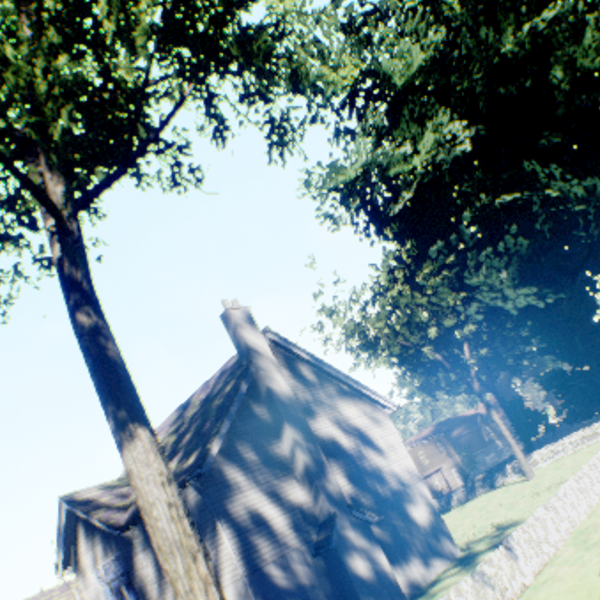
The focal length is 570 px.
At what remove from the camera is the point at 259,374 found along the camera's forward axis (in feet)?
66.0

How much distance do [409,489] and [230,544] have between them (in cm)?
911

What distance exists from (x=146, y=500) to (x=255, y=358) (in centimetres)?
1268

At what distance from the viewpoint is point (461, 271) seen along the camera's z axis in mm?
38830

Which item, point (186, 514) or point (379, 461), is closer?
point (186, 514)

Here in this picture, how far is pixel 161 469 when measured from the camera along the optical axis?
313 inches

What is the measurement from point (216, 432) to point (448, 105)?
104ft

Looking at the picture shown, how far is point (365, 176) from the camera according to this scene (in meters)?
38.6

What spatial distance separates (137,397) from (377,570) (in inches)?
513

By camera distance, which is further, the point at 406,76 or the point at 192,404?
the point at 406,76

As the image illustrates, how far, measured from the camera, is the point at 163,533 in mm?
7465

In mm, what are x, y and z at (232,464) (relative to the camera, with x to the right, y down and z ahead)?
(-2130, 5276, 17685)

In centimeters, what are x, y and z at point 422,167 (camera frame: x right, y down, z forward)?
(799, -823, 3794)

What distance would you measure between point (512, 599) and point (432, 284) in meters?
25.7

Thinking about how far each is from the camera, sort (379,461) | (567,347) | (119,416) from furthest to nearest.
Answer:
(567,347), (379,461), (119,416)

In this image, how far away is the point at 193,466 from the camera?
1686 cm

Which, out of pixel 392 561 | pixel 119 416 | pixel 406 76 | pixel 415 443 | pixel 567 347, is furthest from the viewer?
pixel 415 443

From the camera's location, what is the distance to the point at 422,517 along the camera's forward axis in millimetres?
21691

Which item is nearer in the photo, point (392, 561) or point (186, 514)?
point (186, 514)

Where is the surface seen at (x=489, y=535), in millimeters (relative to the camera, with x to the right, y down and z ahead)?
(8302, 10325, 22796)

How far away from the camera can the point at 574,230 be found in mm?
35959

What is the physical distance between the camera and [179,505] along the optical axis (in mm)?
7742

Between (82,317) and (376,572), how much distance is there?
1371 centimetres
